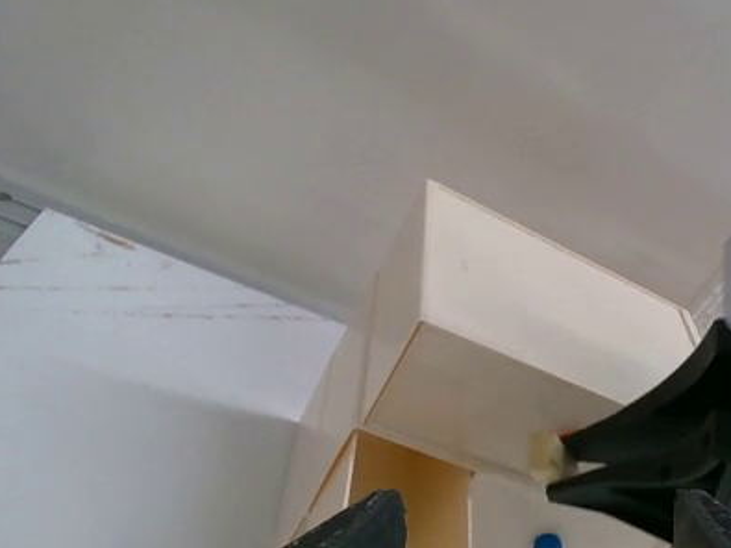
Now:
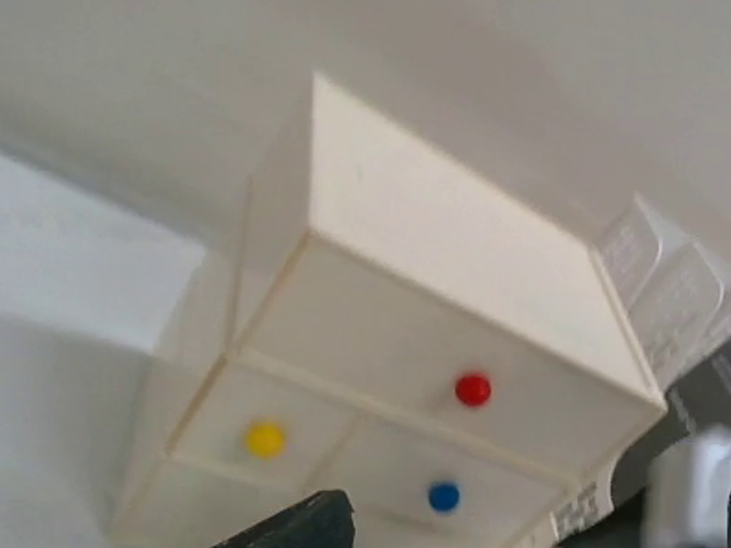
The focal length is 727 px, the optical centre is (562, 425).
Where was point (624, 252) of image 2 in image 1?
[717, 306]
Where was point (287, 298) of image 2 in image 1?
[405, 378]
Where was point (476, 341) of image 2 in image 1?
[568, 406]
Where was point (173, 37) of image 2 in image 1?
[315, 154]
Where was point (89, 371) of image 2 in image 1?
[250, 441]
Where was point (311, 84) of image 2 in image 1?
[425, 190]
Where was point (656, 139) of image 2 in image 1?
out of view
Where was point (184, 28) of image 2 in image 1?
[324, 145]
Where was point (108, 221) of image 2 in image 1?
[264, 310]
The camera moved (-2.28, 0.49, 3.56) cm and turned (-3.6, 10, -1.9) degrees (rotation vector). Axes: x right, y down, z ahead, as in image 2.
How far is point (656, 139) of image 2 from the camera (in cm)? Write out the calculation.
Match in image 1: out of view, so can't triangulate
Depth by eye ≈ 69.6 cm
